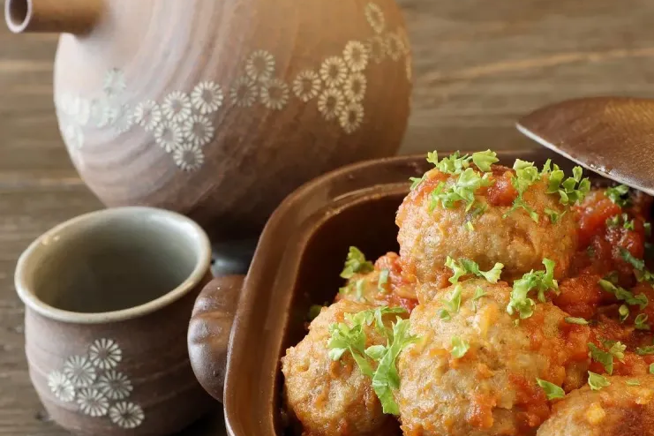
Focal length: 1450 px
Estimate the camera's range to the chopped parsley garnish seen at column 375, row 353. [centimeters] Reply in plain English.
I'd estimate 35.2 cm.

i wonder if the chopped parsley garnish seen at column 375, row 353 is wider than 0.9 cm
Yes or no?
yes

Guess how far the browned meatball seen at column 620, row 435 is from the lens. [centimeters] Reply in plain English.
Close to 33.4 cm.

